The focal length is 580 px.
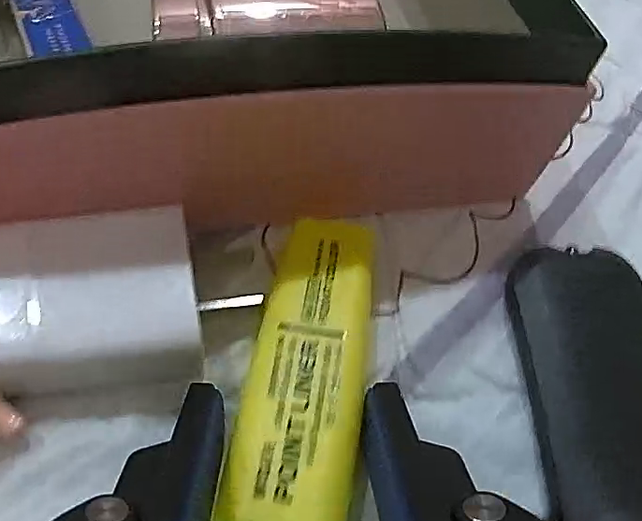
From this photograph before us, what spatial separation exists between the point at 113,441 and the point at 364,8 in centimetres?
11.2

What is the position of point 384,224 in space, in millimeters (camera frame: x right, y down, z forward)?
(17, -9, 153)

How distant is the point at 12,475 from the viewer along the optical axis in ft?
0.347

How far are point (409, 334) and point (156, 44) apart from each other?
87 mm

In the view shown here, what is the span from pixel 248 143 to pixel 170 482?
6.9 centimetres

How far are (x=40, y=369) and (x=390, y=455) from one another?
70mm

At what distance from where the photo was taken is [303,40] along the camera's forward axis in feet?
0.333

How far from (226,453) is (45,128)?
0.073m

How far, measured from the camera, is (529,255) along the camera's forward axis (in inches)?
5.78

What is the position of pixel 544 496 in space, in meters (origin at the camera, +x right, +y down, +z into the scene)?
(0.053, 0.055, 0.120)

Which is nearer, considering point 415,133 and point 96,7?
point 415,133

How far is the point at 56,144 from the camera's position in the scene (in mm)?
103

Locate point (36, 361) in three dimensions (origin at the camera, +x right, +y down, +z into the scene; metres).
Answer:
(-0.057, 0.020, 0.104)

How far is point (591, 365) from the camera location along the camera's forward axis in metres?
0.129

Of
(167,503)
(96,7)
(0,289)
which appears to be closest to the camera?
(167,503)

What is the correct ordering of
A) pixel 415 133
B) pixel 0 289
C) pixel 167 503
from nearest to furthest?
pixel 167 503, pixel 0 289, pixel 415 133

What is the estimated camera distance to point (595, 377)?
127mm

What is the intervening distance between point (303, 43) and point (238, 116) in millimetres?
20

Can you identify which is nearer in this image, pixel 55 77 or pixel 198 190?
pixel 55 77

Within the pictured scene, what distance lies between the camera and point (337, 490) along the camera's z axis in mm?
103

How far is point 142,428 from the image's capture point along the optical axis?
117 millimetres

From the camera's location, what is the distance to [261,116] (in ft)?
0.369
